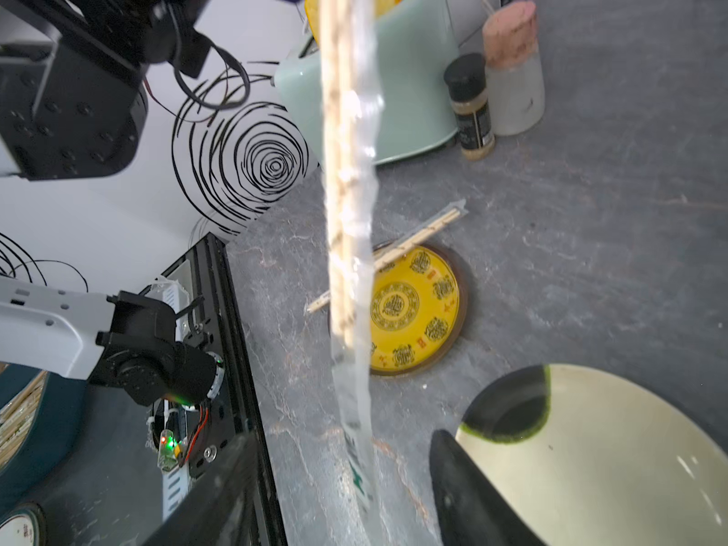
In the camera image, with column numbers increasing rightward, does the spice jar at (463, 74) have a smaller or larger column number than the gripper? Larger
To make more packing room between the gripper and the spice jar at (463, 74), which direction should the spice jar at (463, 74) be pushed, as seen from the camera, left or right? Right
